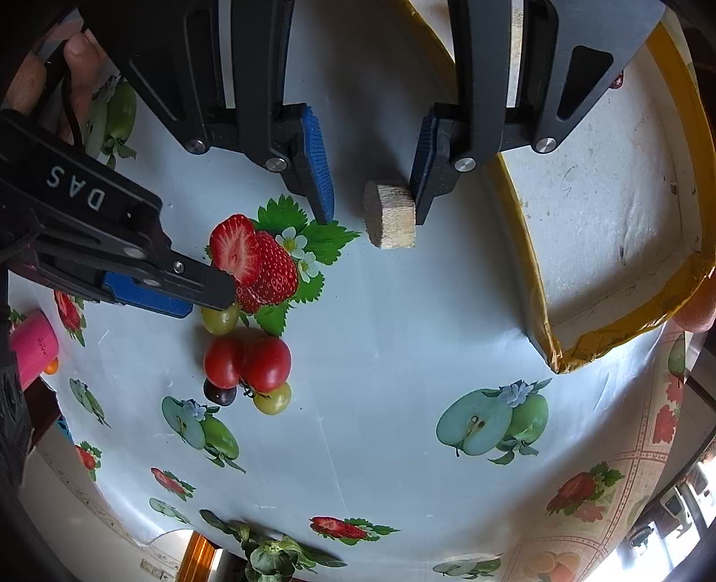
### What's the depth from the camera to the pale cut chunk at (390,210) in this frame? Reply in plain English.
The depth is 4.1 in.

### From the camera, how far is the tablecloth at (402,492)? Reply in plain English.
7.2 in.

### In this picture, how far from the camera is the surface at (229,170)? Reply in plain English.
That's 4.8 in.

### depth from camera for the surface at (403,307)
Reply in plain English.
About 5.9 in from the camera.

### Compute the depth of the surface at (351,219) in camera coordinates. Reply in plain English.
Around 5.2 in.

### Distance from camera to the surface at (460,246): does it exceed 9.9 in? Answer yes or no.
No

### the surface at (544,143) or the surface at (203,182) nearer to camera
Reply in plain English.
That would be the surface at (544,143).

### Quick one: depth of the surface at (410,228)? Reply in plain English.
Roughly 4.4 in from the viewpoint.

